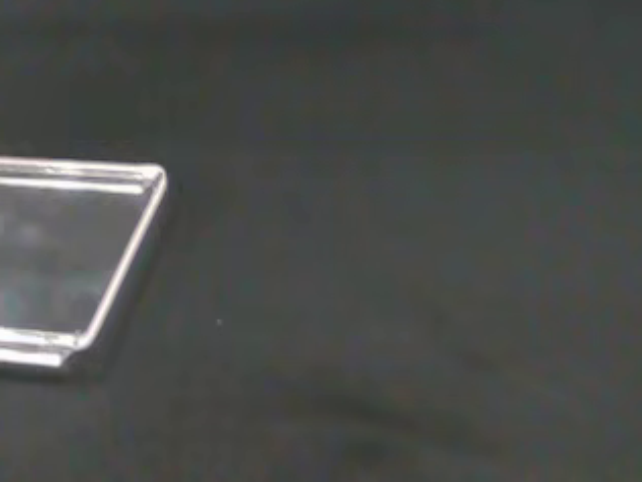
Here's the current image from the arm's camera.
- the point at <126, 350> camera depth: 40 cm
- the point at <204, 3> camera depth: 57 cm
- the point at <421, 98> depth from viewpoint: 50 cm
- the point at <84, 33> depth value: 56 cm
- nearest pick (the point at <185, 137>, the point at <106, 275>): the point at <106, 275>
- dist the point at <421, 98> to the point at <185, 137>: 9 cm
